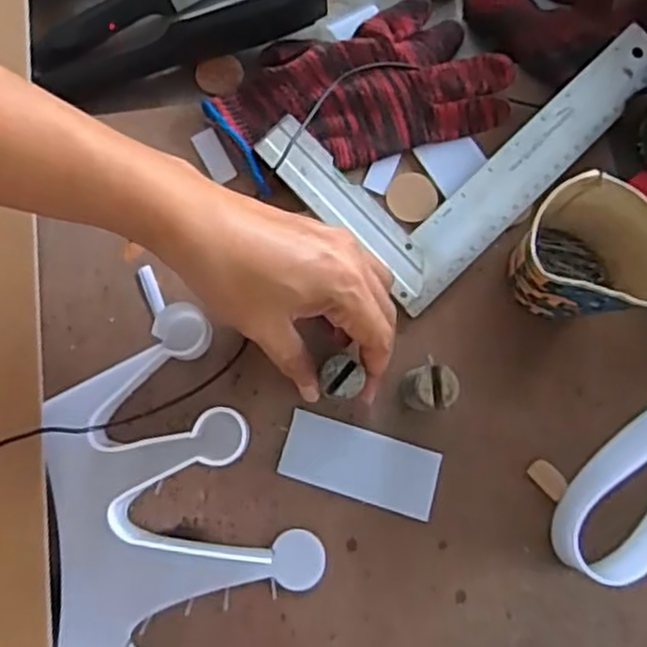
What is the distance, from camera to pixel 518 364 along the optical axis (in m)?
0.471

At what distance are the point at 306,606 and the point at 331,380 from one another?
0.437 feet

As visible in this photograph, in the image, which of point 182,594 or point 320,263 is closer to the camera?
point 320,263

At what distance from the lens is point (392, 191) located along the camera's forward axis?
47.9 centimetres

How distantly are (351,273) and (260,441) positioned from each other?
13.2cm

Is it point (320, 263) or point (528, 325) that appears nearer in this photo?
point (320, 263)

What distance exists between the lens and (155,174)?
0.359 m

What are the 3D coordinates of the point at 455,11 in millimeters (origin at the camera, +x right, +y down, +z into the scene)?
(102, -242, 529)

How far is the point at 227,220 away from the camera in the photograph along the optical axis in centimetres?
37.0

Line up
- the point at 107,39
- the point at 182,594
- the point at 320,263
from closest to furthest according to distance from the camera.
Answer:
the point at 320,263 → the point at 182,594 → the point at 107,39

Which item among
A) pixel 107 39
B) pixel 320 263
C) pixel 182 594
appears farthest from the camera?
pixel 107 39

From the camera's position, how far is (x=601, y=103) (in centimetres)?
47.9

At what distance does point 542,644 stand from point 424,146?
0.991 feet

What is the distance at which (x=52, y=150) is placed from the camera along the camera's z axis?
336mm

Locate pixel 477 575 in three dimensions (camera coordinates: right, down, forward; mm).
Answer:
(88, 140, 453)

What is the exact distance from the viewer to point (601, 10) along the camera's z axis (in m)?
0.501

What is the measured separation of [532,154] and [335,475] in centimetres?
24.1

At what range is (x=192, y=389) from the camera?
1.483ft

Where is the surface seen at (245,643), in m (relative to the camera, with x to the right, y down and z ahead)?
(-0.045, 0.174, 0.440)

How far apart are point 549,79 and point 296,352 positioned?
10.20 inches

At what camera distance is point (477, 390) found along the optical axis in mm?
465

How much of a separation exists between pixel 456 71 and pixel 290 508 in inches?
11.81
